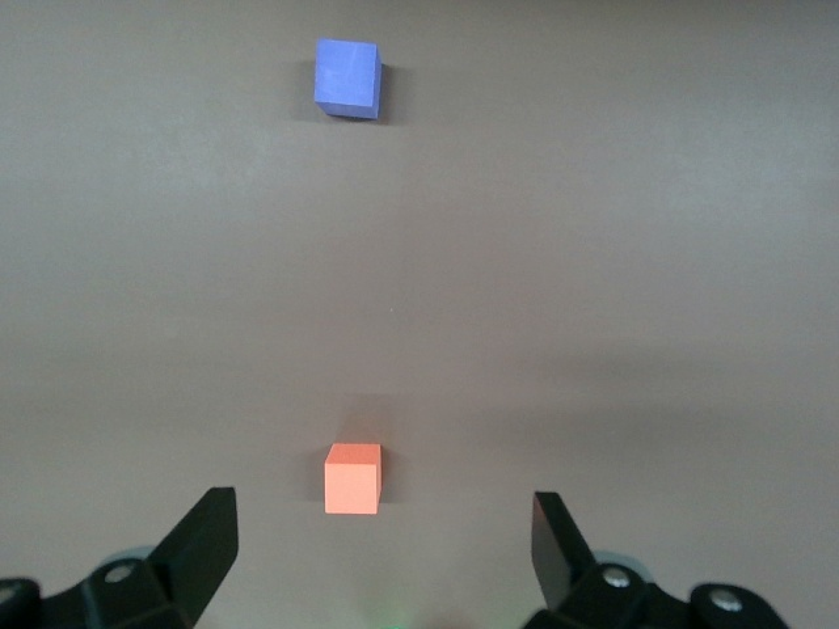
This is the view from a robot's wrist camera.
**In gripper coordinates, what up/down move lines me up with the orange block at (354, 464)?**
down: 16.0 centimeters

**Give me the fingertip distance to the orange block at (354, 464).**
44.3 centimeters

